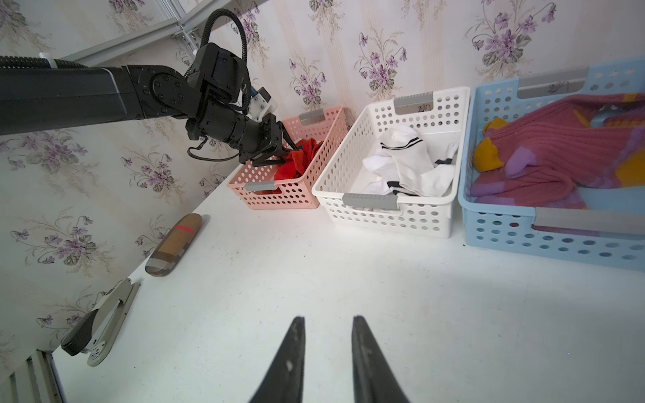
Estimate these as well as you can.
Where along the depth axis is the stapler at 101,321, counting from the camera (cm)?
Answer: 41.5 cm
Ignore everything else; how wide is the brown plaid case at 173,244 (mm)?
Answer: 56 mm
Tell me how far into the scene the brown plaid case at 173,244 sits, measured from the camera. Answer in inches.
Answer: 20.4 in
